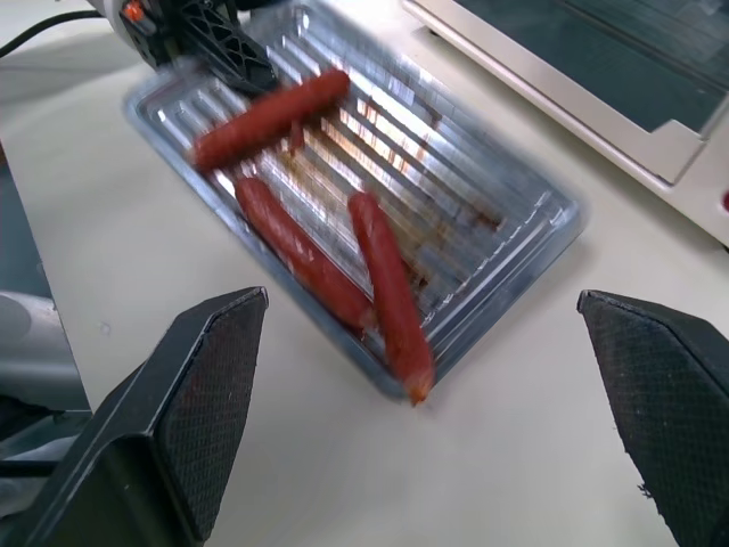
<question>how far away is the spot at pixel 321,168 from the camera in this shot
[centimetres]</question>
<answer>approx. 26.7 cm</answer>
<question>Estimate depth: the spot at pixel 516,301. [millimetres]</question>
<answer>approx. 225 mm</answer>
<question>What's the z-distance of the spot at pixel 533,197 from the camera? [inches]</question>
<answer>approx. 10.4 in</answer>
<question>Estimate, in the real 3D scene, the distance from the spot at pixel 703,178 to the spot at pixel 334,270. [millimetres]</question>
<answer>approx. 174 mm</answer>
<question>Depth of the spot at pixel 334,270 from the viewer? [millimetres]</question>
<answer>approx. 219 mm</answer>
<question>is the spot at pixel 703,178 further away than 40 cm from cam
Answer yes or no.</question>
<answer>no</answer>
